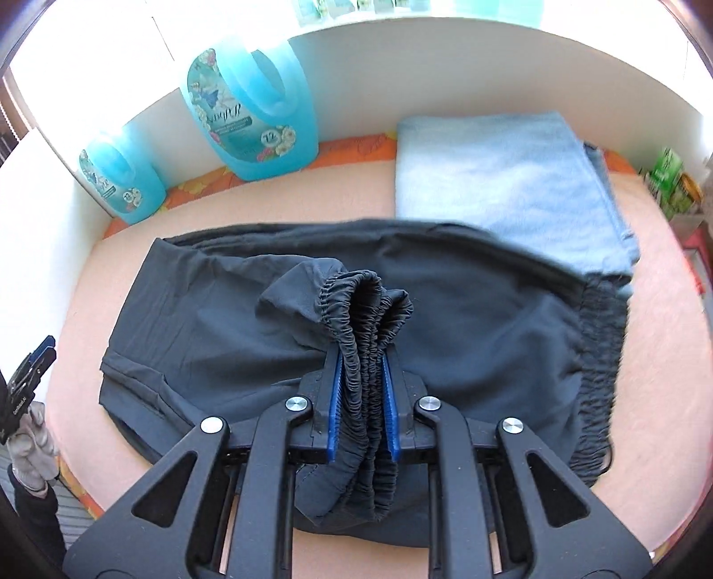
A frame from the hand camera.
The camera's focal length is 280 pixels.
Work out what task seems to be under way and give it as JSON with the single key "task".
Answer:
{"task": "folding a dark garment"}
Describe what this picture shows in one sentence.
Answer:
A two-fingered gripper pinches the gathered elastic part of a dark garment spread on a peach-coloured surface, with a folded light blue cloth and two blue bottles behind it.
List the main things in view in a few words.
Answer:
Dark garment, folded light blue cloth, two blue bottles, gripper, gloved hand, table
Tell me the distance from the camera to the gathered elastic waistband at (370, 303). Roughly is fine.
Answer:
It's roughly 0.11 m from the lens.
